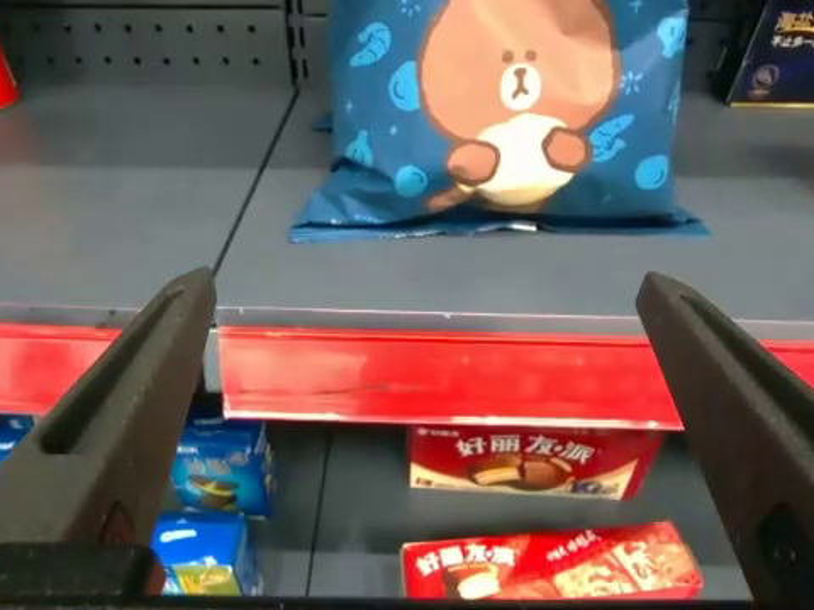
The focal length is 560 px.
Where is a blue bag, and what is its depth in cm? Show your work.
Location: (507, 99)
Edges: (333, 120), (677, 111)
Apparent size = √((677 - 333)² + (120 - 111)²) = 344 px
Physical size ≈ 17.2 cm
Depth = focal length · physical size / apparent size = 560 · 17.2 / 344 = 28.0 cm
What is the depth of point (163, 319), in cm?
10.3
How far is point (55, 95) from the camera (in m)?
0.444
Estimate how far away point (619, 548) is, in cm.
49.1
